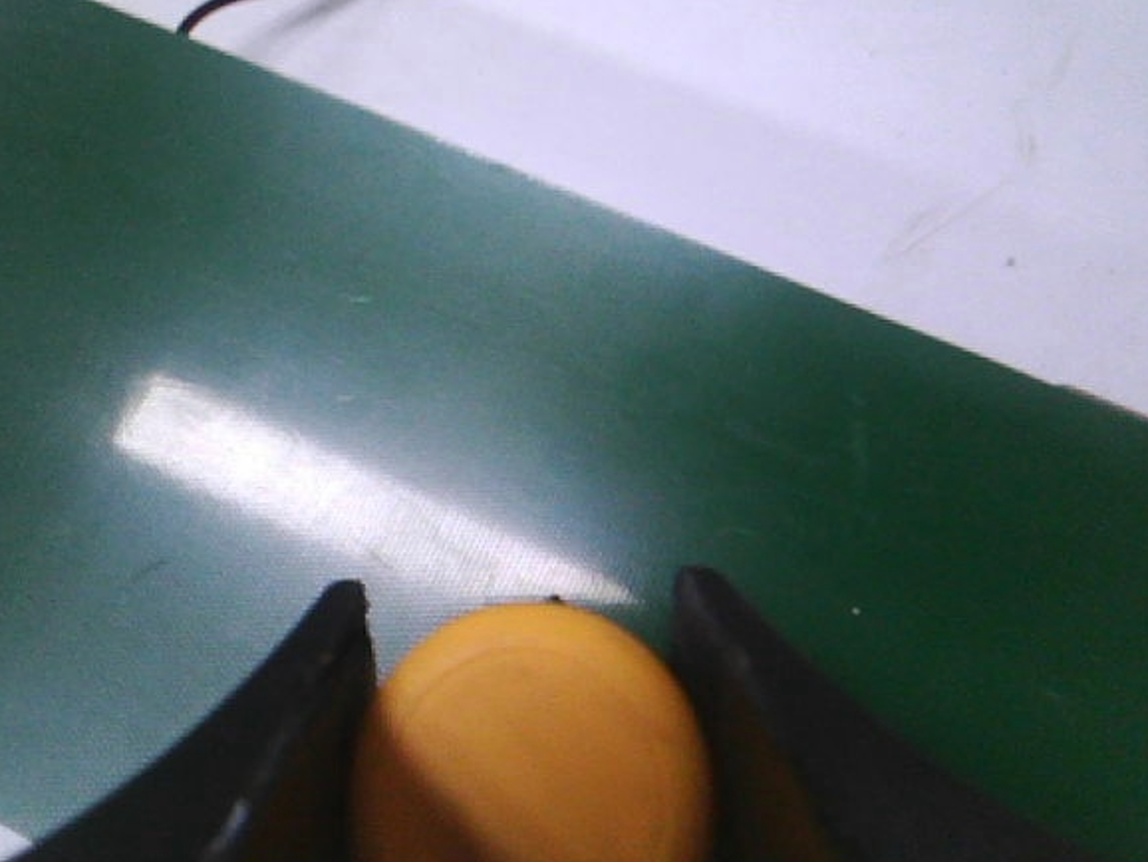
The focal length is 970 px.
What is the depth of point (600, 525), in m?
0.168
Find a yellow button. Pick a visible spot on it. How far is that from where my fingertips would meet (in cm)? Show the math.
Where the fingertips would meet: pixel (535, 652), depth ≈ 11.7 cm
Yellow button: pixel (533, 755), depth ≈ 9.1 cm
Ahead = object depth - fingertip depth = 9.1 - 11.7 = -2.6 cm
Right of the fingertips ≈ 0.0 cm
Down from the fingertips ≈ 0.3 cm
Distance = √(ahead² + right² + down²) = √((-2.6)² + 0.0² + 0.3²) = 2.6 cm
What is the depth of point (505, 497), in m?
0.170
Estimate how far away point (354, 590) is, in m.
0.112
